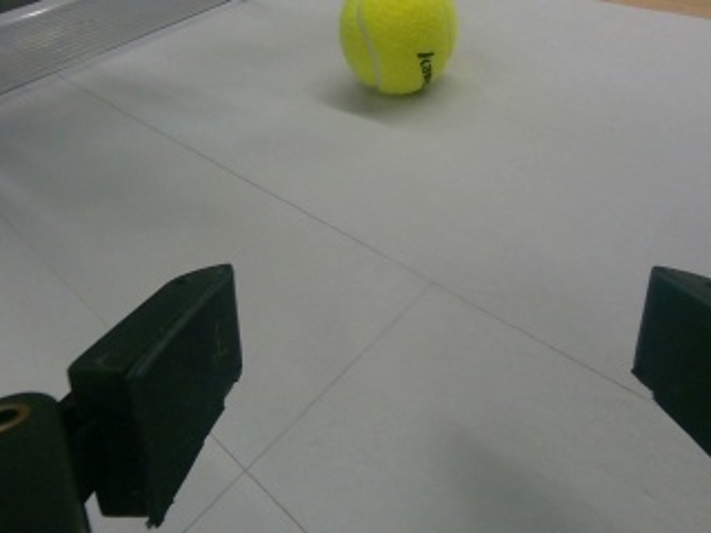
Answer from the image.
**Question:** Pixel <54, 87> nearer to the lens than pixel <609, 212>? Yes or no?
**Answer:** no

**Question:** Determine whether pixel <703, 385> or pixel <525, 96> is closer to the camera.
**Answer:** pixel <703, 385>

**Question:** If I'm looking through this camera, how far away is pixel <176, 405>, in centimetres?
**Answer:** 7.4 centimeters

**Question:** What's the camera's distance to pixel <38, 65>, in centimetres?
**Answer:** 39.2 centimeters

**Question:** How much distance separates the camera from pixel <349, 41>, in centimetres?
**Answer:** 26.3 centimeters

